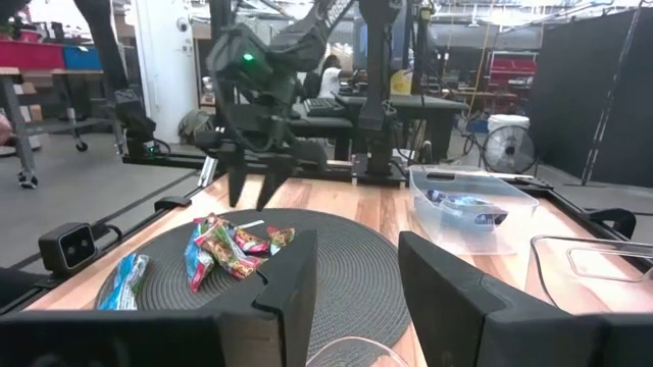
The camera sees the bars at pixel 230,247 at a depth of 0.4 m.
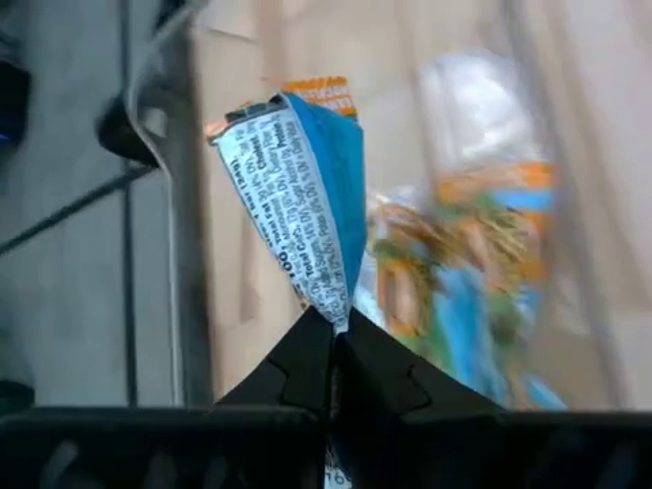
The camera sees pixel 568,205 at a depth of 0.2 m.
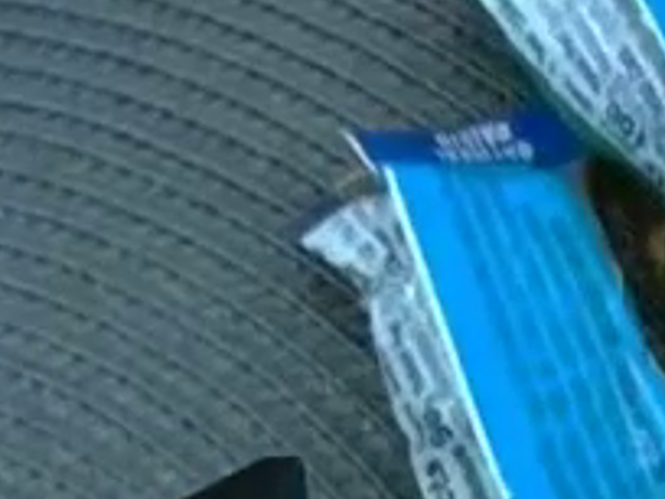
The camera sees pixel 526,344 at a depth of 0.1 m.
